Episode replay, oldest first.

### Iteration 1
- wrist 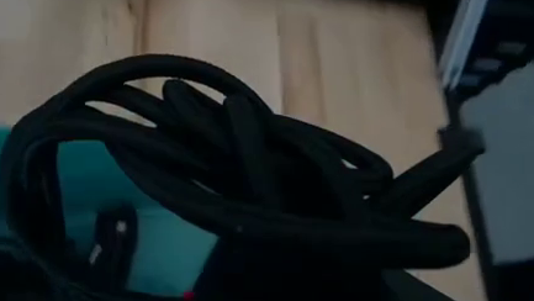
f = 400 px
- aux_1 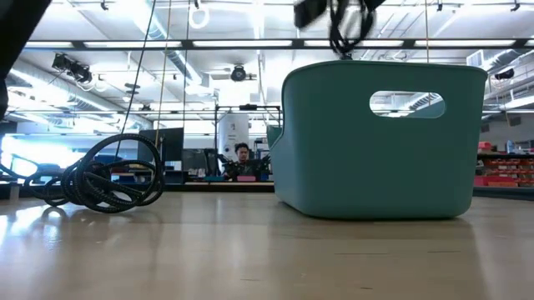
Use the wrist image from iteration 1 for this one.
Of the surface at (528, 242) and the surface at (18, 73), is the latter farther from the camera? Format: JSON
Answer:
{"result": false}

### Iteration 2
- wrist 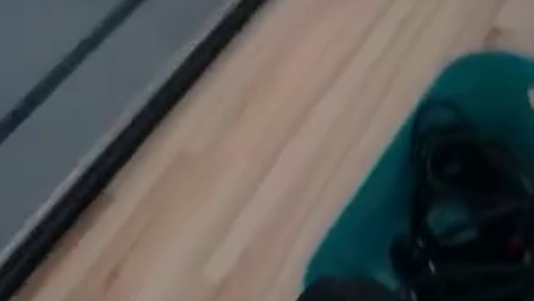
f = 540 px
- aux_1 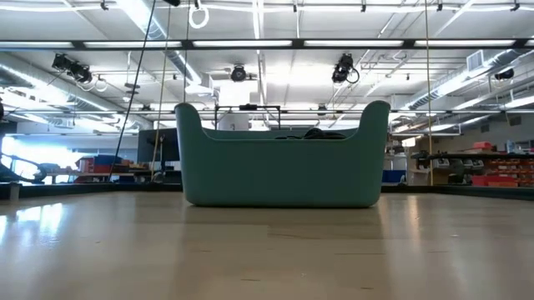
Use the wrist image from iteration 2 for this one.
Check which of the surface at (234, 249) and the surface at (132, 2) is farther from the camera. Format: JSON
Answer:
{"result": "surface at (132, 2)"}
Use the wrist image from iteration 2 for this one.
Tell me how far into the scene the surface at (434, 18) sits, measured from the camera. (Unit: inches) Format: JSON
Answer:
{"result_in": 24.6}

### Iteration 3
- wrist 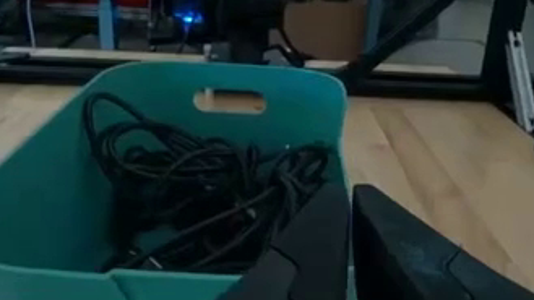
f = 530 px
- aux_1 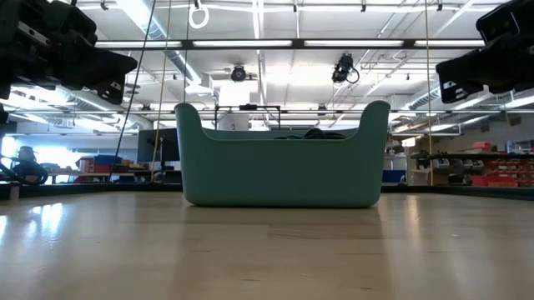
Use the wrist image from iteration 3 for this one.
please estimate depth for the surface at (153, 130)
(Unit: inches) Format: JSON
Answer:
{"result_in": 15.4}
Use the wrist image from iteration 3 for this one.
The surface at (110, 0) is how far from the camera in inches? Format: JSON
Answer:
{"result_in": 92.3}
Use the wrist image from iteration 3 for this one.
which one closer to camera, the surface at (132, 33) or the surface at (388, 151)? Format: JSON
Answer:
{"result": "surface at (388, 151)"}
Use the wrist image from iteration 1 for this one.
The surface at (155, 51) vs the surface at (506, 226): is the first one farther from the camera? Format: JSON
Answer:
{"result": false}
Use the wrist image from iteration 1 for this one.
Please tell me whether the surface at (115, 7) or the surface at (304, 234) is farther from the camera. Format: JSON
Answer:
{"result": "surface at (115, 7)"}
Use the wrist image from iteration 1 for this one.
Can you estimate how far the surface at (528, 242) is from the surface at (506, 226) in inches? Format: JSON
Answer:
{"result_in": 3.8}
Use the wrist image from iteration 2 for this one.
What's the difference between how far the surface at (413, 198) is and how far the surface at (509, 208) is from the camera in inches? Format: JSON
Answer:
{"result_in": 2.7}
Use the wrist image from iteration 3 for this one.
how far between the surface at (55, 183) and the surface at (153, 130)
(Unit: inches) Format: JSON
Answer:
{"result_in": 3.5}
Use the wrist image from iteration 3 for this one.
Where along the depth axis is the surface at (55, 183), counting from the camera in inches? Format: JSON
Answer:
{"result_in": 12.6}
